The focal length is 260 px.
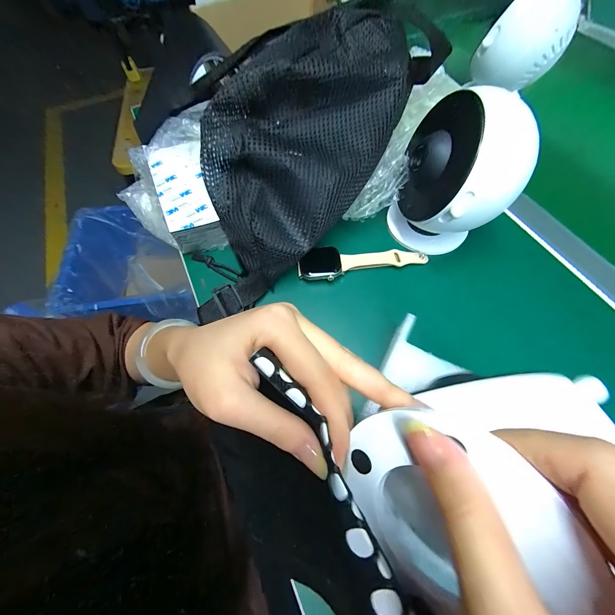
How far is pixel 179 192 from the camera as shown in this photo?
0.884 ft

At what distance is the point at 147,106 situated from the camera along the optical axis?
0.391 m

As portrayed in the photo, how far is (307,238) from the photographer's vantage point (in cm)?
23.3

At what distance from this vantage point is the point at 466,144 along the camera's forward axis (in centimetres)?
19.0

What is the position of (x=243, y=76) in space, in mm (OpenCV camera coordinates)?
(-47, -171, 194)

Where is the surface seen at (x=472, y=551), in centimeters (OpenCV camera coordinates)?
(4.1, 6.1, 6.6)

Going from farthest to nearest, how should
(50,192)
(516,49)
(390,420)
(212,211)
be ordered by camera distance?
(50,192) → (516,49) → (212,211) → (390,420)

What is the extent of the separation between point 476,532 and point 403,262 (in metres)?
0.230

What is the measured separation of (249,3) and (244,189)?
36.8 centimetres

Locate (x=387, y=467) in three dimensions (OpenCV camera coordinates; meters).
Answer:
(0.032, 0.064, 0.105)

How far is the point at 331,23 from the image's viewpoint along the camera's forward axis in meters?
0.219

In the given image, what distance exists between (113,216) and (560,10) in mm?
1176

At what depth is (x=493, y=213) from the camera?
22.0 centimetres

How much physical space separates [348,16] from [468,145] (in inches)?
5.99

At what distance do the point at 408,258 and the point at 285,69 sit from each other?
0.620 ft

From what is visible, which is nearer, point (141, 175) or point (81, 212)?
point (141, 175)

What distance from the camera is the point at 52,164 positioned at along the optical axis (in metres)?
0.732

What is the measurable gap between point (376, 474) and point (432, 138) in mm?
246

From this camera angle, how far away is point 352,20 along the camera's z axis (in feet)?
0.716

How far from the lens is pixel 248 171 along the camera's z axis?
0.201 meters

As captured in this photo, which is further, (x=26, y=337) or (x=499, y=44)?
(x=499, y=44)

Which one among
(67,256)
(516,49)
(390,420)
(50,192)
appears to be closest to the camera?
(390,420)

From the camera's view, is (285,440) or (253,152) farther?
(253,152)
